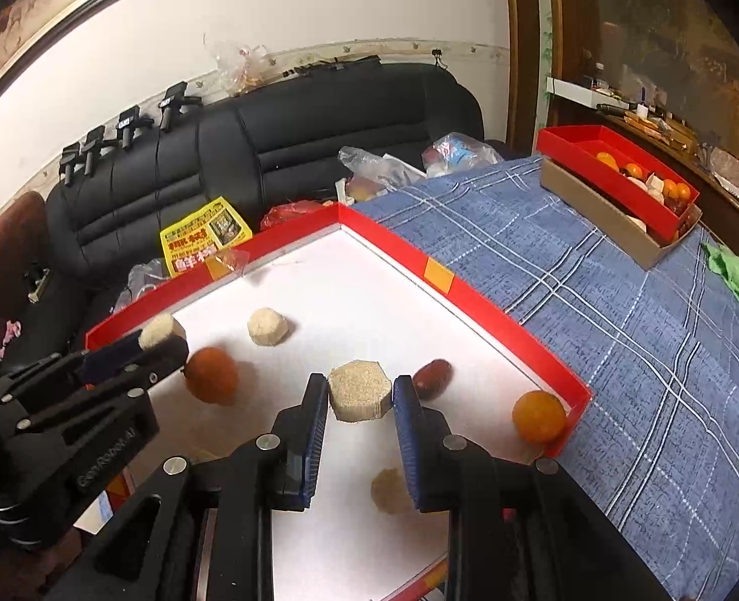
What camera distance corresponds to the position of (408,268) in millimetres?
247

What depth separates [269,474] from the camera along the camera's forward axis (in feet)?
0.212

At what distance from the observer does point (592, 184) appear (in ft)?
1.013

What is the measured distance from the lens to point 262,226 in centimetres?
75.6

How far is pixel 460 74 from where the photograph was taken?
1095mm

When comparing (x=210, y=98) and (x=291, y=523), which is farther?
(x=210, y=98)

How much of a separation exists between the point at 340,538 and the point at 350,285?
0.588 ft

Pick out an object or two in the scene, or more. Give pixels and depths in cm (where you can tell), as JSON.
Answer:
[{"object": "round pale cake", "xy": [267, 326], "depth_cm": 19.6}, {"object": "beige hexagonal cake", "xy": [162, 330], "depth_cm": 15.0}, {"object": "dark red date", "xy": [432, 378], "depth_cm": 17.1}, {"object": "green cloth", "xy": [733, 273]}]

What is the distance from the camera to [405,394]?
104 millimetres

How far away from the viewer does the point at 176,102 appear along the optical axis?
0.775m

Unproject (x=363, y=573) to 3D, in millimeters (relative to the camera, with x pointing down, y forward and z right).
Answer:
(134, 108, -1)

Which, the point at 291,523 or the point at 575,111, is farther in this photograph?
the point at 575,111

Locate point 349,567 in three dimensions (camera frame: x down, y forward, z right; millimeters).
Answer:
(131, 110, -8)

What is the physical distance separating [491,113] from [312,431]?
5.314 feet

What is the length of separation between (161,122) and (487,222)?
1.130m

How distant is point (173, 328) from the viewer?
153 millimetres

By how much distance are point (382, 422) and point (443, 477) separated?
0.107 meters

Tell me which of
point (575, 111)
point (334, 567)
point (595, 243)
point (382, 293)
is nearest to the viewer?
point (334, 567)
